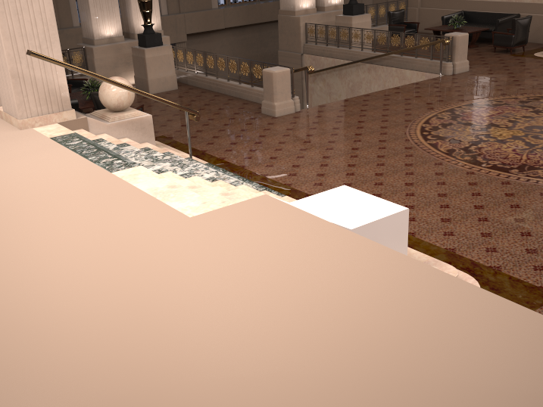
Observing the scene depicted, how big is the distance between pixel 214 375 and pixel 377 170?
244 inches

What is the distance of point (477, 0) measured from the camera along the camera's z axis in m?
19.2

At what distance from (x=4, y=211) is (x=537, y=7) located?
628 inches

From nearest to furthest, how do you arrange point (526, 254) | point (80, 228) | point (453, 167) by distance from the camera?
point (80, 228) < point (526, 254) < point (453, 167)

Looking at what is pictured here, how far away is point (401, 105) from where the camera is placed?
41.1 ft

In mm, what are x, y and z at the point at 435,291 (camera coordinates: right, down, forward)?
(1008, 543, 4097)

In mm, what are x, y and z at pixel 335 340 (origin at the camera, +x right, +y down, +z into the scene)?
(351, 754, 3648)

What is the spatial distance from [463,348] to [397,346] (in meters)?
0.34

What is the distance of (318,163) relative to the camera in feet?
31.5

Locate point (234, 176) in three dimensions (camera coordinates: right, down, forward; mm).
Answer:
(-490, -350, 8823)

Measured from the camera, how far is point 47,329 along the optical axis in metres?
3.90

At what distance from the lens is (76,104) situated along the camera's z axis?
11.5m

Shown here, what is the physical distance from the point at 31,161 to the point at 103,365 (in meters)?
4.18

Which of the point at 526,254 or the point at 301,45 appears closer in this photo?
the point at 526,254

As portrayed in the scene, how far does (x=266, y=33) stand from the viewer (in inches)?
1042

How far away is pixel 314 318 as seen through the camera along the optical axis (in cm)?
387

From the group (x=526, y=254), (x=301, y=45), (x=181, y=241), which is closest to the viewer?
(x=181, y=241)

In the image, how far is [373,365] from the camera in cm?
341

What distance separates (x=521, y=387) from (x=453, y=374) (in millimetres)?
318

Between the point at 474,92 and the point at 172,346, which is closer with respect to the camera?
the point at 172,346

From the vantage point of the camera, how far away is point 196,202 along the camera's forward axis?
18.8 feet

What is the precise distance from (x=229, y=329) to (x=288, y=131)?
25.5 feet

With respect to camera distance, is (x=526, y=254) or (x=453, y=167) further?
(x=453, y=167)
